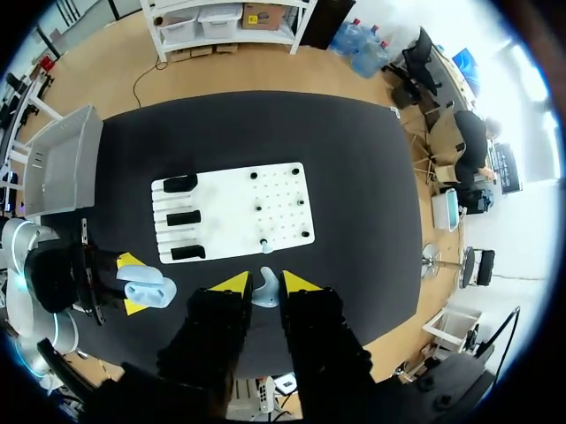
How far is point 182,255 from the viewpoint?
0.285m

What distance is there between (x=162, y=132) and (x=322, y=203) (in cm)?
36.5

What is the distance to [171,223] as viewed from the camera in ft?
0.933

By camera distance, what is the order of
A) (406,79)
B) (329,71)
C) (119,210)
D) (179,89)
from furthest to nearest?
(406,79), (329,71), (179,89), (119,210)

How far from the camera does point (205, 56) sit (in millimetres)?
1109

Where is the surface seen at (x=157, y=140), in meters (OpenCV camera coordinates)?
(-0.235, -0.135, 0.317)

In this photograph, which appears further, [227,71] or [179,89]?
[227,71]

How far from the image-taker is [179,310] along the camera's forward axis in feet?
0.973

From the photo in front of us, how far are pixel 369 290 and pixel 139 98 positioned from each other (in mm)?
1750

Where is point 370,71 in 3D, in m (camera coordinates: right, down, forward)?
(0.976, -1.328, 1.296)

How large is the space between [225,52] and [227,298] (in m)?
1.750

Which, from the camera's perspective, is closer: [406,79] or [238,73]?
[238,73]

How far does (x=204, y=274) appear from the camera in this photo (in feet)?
1.031

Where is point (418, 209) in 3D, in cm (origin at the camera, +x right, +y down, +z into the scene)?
(43.3, 1.1, 42.9)

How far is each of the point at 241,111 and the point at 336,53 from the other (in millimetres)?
1848

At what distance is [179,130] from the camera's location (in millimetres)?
327

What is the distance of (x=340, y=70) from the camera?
1332mm

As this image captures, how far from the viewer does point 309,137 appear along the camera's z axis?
1.226 feet

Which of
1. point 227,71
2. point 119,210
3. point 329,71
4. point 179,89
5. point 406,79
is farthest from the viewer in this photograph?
point 406,79

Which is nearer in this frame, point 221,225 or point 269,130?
point 221,225

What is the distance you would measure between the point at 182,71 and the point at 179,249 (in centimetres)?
149.7

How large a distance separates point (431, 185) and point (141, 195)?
2116 millimetres

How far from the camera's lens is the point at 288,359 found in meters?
0.325
